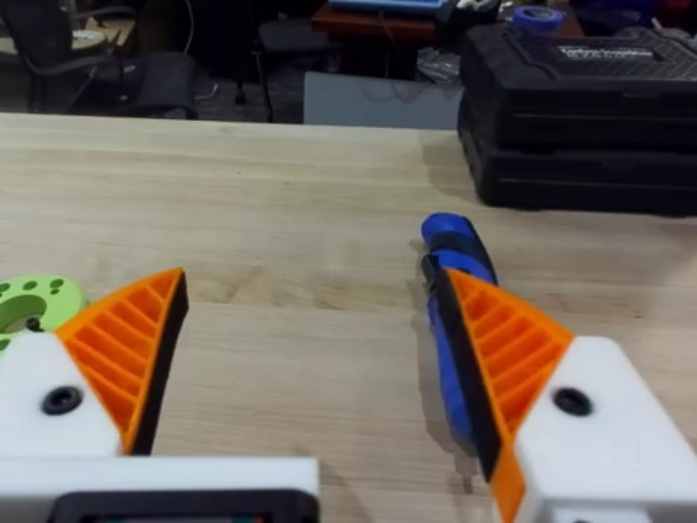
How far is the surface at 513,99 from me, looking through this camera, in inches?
approximately 18.0 inches
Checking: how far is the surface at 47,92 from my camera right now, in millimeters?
approximately 1655 millimeters
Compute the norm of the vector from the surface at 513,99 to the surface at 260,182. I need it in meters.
approximately 0.250 meters
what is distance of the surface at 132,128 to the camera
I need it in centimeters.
approximately 61.9 centimeters
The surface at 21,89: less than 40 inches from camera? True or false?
false
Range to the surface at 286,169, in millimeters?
approximately 564 millimeters
